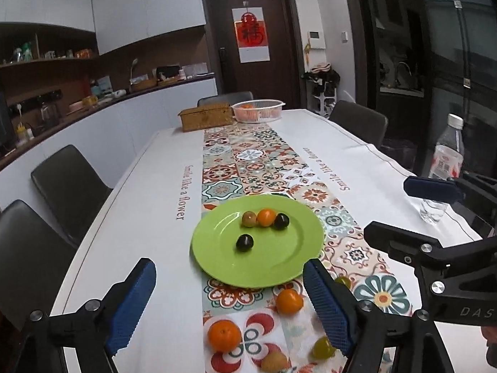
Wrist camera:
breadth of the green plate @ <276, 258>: 21.1 cm
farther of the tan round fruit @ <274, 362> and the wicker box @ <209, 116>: The wicker box
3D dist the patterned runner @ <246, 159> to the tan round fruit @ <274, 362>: 54.8 cm
